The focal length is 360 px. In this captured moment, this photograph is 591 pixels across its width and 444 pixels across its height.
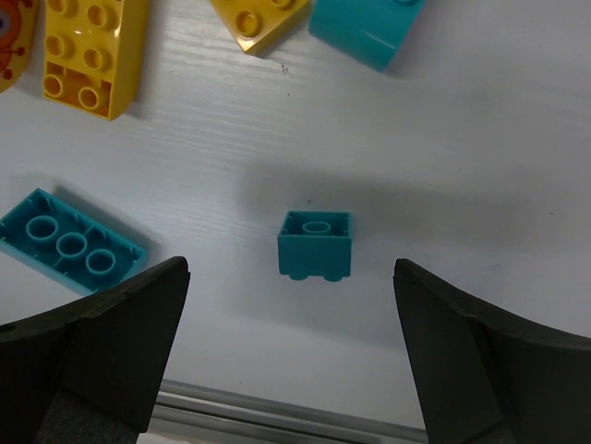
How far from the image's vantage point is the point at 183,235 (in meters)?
0.194

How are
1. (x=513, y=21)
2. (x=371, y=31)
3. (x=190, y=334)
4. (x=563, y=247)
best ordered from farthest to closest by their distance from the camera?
(x=190, y=334)
(x=563, y=247)
(x=513, y=21)
(x=371, y=31)

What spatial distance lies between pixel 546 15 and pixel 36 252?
24.8cm

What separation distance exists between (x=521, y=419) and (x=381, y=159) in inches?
4.79

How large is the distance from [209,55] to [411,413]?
228mm

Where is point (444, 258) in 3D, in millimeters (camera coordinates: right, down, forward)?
(71, 20, 182)

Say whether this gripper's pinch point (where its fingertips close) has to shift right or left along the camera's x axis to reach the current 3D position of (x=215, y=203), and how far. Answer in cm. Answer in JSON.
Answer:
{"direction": "left", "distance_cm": 3.9}

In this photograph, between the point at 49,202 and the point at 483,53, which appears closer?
the point at 483,53

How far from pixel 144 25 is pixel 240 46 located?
0.163 ft

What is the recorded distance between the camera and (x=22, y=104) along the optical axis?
0.177 metres

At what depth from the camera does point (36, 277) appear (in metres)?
0.215

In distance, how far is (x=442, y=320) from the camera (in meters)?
0.096

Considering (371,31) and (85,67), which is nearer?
(371,31)

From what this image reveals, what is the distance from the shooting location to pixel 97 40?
14.6 centimetres

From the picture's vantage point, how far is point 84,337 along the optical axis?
0.261 ft

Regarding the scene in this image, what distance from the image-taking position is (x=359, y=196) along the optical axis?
176 mm

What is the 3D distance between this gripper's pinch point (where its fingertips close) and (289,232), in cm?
2.0

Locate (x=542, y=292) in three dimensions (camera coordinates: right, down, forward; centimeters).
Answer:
(12.2, 3.7, 18.3)

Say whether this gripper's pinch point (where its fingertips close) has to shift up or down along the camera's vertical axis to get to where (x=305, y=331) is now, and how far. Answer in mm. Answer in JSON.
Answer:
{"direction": "down", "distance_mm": 45}

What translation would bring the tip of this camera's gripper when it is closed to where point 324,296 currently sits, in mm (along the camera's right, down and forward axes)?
(17, 23, 49)

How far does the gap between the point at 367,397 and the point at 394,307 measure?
67 millimetres

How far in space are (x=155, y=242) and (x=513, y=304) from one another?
0.193m

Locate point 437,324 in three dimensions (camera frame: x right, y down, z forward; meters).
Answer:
(0.037, 0.029, 0.099)

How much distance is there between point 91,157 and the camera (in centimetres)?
18.4

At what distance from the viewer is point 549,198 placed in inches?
6.54

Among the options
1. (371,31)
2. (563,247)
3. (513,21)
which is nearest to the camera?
(371,31)

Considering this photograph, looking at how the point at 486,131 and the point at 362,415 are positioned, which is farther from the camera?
the point at 362,415
